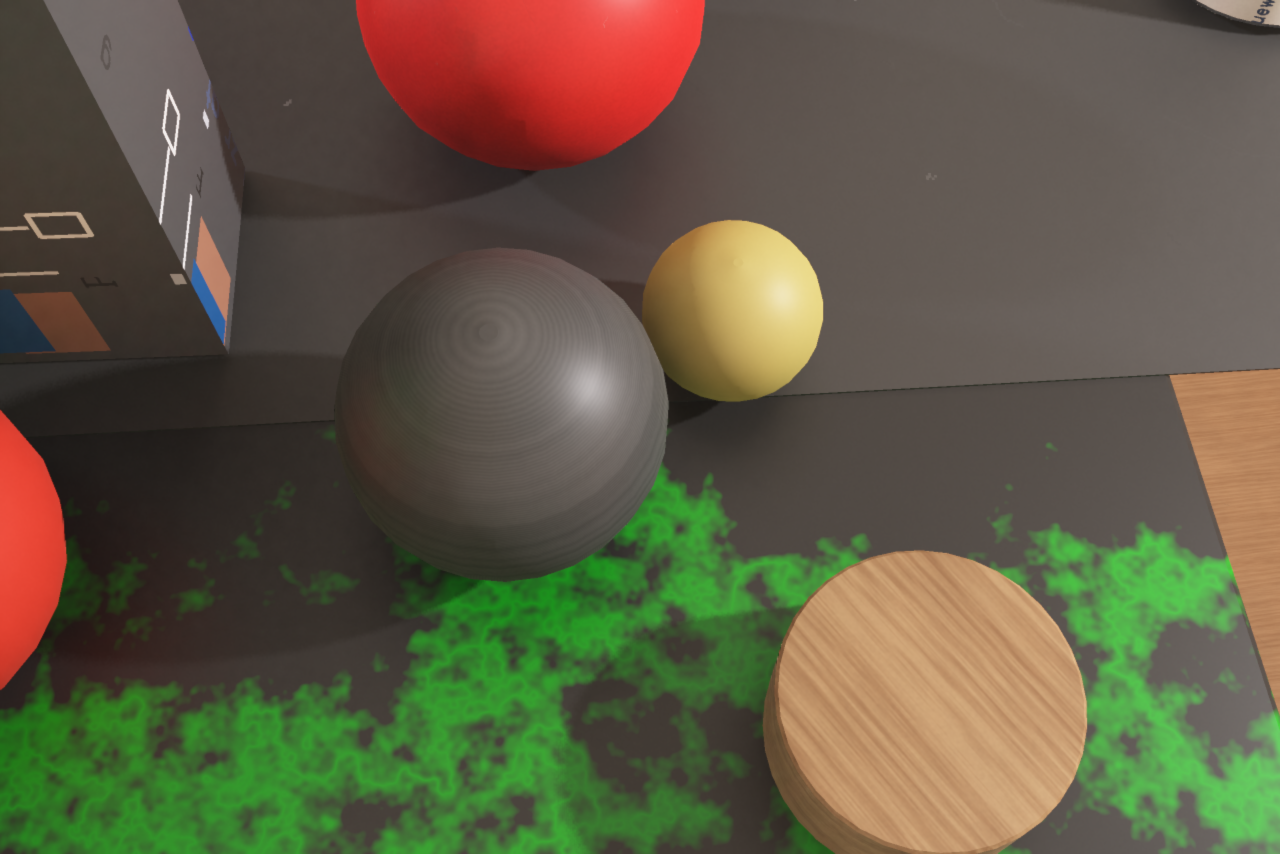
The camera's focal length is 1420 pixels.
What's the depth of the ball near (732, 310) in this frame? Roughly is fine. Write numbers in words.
twenty-nine centimetres
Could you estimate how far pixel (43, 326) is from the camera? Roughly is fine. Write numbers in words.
thirty-one centimetres
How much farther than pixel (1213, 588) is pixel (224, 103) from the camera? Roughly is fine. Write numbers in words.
five centimetres
